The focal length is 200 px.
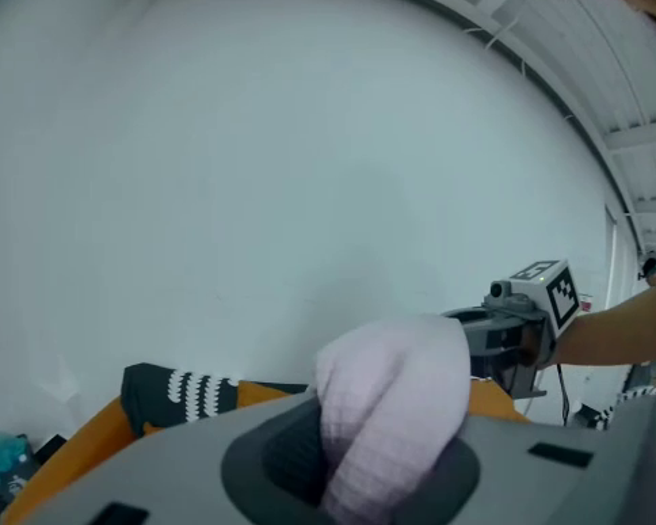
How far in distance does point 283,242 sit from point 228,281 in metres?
0.210

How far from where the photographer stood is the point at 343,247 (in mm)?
635

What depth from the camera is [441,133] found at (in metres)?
0.675

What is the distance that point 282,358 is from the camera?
611 millimetres

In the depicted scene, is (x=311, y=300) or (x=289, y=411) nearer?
(x=289, y=411)

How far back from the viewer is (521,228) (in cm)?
73.1

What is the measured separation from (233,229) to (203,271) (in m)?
0.161

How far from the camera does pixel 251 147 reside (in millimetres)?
602

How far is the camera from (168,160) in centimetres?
56.4

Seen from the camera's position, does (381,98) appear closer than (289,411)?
No

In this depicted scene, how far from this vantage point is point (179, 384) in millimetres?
519

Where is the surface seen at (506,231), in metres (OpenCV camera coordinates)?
(0.771, -0.157, 0.716)

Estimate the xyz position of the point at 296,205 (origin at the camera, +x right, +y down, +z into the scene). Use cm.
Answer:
(-9.7, -17.5, 61.9)

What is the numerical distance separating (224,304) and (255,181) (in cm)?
39.3

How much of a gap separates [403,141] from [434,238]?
1.187ft

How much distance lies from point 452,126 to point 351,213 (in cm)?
58.8

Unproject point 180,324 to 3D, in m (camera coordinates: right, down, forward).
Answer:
(-0.486, 0.193, 0.576)

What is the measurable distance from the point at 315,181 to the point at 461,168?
1.876ft

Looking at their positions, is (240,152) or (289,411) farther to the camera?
(240,152)

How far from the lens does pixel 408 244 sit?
0.658 m

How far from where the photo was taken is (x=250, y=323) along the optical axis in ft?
1.976
